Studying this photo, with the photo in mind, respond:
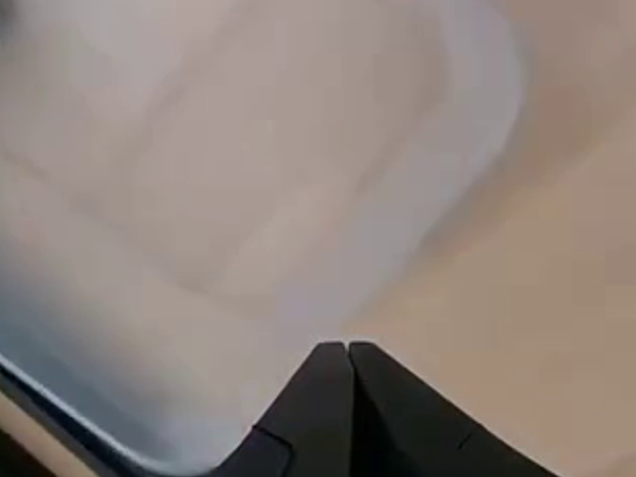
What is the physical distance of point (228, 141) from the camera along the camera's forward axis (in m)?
0.195

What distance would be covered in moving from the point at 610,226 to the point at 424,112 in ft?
0.195

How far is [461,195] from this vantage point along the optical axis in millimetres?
190

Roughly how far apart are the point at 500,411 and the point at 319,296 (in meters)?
0.068

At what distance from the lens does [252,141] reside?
0.194 meters

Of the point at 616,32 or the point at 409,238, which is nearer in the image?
the point at 616,32

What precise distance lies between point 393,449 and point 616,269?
0.461 feet

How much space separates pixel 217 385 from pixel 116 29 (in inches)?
4.59

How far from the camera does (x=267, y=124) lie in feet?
0.631

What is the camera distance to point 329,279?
0.205 metres

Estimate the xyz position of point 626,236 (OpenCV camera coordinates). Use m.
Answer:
(0.084, 0.000, 0.187)

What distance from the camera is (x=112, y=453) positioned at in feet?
0.748

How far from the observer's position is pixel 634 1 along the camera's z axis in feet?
0.552

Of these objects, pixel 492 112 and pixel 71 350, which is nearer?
pixel 492 112

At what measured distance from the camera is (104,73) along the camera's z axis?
0.195m

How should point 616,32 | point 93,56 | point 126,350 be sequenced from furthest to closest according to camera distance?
point 126,350
point 93,56
point 616,32

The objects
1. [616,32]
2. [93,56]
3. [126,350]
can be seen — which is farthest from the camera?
[126,350]

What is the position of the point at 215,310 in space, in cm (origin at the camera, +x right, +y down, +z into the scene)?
(-3.3, 2.3, 21.5)

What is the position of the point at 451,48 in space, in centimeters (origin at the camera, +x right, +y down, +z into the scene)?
(3.4, -4.9, 17.8)

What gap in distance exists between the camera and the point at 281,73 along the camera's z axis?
0.187 m

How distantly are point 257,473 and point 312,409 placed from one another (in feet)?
0.055

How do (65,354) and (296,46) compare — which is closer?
(296,46)
